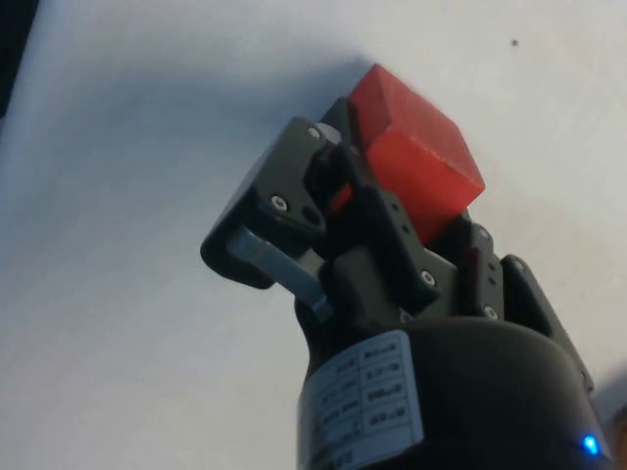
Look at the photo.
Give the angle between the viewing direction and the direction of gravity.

approx. 43°

